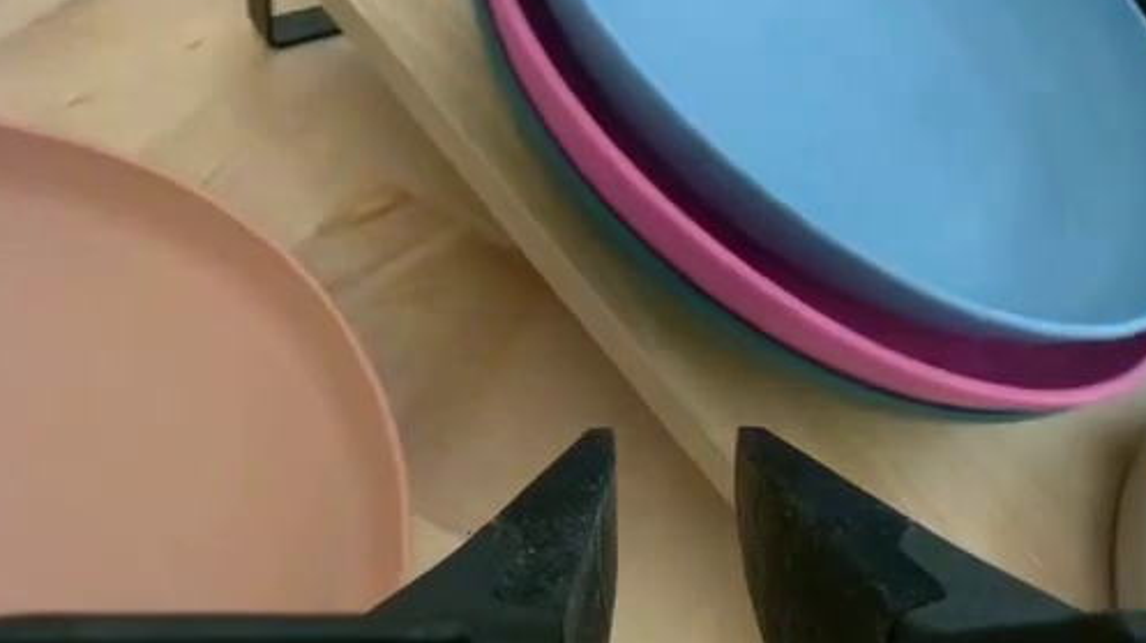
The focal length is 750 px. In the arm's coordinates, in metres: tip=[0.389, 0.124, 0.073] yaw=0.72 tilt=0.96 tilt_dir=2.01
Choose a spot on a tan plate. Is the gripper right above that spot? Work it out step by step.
Tan plate: pixel (88, 369)
Going straight down, the gripper lands at: (526, 578)
Gap right in the picture ~ -0.103 m
Gap up in the picture ~ 0.034 m
Picture right, in the arm's axes = (cos(yaw), sin(yaw)) = (cos(0.72), sin(0.72)) = (0.752, 0.659)
Picture up, in the arm's axes = (-sin(yaw), cos(yaw)) = (-0.659, 0.752)
Move = gap right * picture right + gap up * picture up = -0.103 * (0.752, 0.659) + 0.034 * (-0.659, 0.752) = (-0.100, -0.042) m
Goal = tip + move = (0.389, 0.124) + (-0.100, -0.042) = (0.289, 0.082) m
Distance to move = sqrt((-0.100)**2 + (-0.042)**2) = 0.108 m
Lined up (within 0.02 m)? 0.108 >= 0.02, so no
